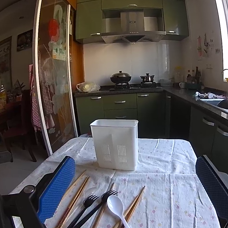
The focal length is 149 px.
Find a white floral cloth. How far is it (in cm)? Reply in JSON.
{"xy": [171, 199], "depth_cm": 33.3}
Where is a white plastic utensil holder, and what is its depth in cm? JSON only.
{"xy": [116, 146], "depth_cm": 45.0}
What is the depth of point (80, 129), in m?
2.17
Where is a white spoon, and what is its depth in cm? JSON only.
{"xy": [121, 214], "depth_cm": 28.8}
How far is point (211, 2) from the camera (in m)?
1.24
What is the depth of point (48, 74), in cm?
130.4
